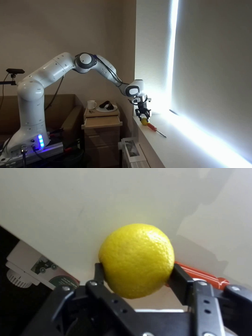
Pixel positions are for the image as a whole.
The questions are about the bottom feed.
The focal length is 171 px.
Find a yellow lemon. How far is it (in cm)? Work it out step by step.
Pixel: (136, 256)
Endpoints: (126, 225), (149, 294)
Span in the image = sqrt((149 - 126)**2 + (294 - 225)**2) = 73 px
Real span ~ 6.7 cm
Depth = focal length * real span / span in the image = 171 * 6.7 / 73 = 15.7 cm
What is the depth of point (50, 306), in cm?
9.7
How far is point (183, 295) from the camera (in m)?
0.14
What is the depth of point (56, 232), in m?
0.17
